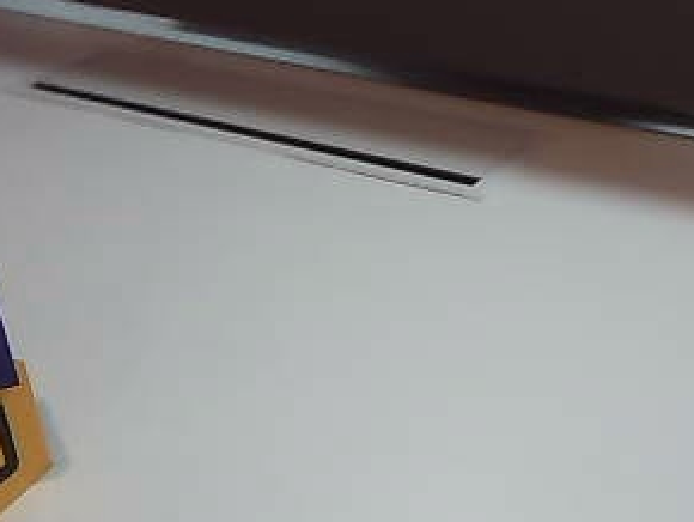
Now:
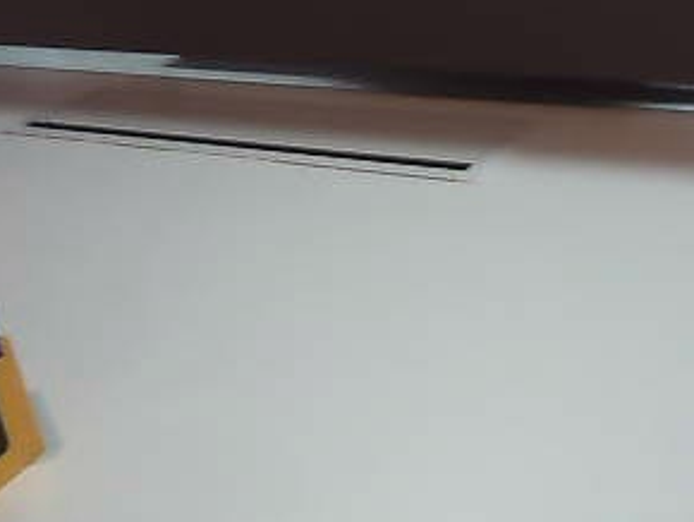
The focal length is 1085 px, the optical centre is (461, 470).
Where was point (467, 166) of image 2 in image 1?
[476, 180]
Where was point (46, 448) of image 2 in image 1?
[54, 466]
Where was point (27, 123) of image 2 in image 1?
[31, 83]
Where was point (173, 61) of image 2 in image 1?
[183, 25]
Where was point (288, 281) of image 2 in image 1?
[294, 296]
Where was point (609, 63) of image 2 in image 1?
[622, 83]
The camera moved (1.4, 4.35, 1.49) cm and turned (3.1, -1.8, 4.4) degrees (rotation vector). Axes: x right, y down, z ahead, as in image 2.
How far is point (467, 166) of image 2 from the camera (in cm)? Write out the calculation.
Same point in image 1: (476, 180)
Lens distortion: small
Corrected for the turn = (476, 180) rotated by (-3.1, 1.8, -4.4) degrees = (490, 240)
Disparity in y = 240 − 166 = 74 px
Pixels from centre = 240 − 470 = -230 px
Depth = (focal length × move down − pixels from centre × move ahead) / disparity = (1085 × 4.35 − (-230) × 1.49) / 74 = (4719.75 − (-342.7)) / 74 = 5062.45 / 74 = 68.4 cm
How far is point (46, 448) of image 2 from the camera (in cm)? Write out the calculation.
Same point in image 1: (54, 466)
Lens distortion: small
Corrected for the turn = (54, 466) rotated by (-3.1, 1.8, -4.4) degrees = (95, 554)
Disparity in y = 554 − 448 = 106 px
Pixels from centre = 554 − 470 = 84 px
Depth = (focal length × move down − pixels from centre × move ahead) / disparity = (1085 × 4.35 − 84 × 1.49) / 106 = (4719.75 − 125.16) / 106 = 4594.59 / 106 = 43.3 cm
